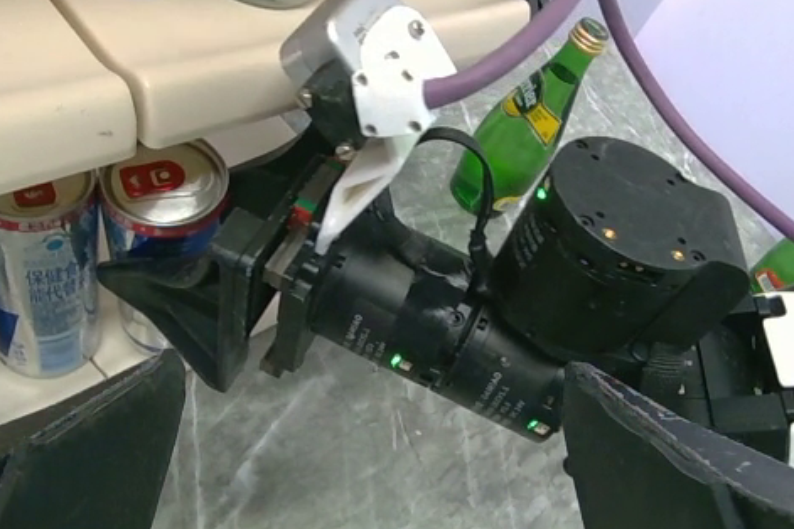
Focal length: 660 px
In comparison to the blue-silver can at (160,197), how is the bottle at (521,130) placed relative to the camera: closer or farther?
farther
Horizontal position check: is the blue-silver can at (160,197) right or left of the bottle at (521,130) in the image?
left
